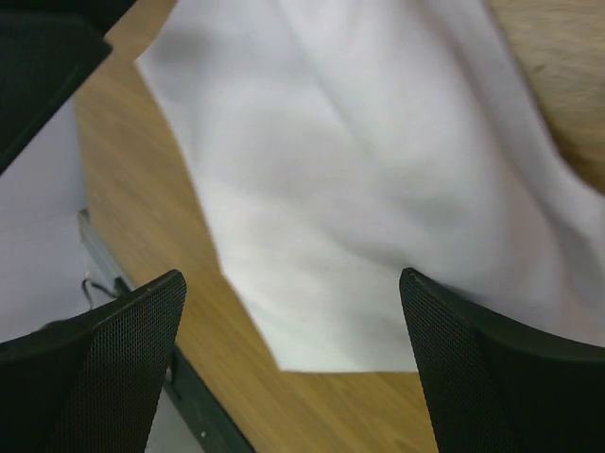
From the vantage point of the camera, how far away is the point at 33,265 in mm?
703

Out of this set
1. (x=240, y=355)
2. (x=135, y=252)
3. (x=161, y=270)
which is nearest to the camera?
(x=240, y=355)

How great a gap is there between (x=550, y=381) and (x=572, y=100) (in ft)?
0.354

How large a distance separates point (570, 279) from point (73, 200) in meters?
0.770

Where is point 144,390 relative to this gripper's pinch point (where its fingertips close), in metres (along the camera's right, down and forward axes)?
(-0.043, 0.029, -0.038)

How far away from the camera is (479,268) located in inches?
5.11

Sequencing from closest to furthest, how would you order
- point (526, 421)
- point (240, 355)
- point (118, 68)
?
point (526, 421) < point (240, 355) < point (118, 68)

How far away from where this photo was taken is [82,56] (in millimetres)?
115

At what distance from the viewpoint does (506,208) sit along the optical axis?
0.123m

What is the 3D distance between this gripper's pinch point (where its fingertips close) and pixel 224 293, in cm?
21.3

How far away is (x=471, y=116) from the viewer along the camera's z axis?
0.398ft

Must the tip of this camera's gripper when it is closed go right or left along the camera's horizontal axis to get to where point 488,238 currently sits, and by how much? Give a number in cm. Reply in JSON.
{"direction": "right", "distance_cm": 6.8}

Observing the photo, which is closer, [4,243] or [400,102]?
[400,102]

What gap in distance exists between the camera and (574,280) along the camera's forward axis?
135mm

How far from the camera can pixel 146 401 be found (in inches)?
4.43

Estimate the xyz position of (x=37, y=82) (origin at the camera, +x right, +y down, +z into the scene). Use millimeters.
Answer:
(-84, -46, 115)

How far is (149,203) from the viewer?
0.426 meters

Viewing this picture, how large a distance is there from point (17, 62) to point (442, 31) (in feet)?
0.477

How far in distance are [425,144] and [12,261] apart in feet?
2.626

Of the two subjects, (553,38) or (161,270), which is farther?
(161,270)

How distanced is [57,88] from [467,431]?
15.4 centimetres

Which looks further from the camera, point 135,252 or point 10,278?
point 10,278

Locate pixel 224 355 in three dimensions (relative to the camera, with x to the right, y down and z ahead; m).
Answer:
(-0.083, 0.131, 0.382)

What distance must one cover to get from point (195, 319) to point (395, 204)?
331 mm

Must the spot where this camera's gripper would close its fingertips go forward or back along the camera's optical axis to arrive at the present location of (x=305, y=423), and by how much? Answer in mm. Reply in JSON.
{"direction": "forward", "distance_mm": 151}

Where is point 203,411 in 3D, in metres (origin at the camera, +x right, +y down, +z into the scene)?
(-0.129, 0.233, 0.469)

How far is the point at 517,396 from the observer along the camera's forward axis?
0.066m
